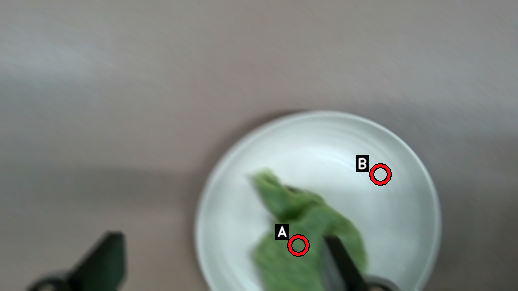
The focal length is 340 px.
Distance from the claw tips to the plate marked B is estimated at 17.2 centimeters.
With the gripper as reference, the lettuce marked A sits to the right.
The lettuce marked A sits 26.9 centimeters from the camera.
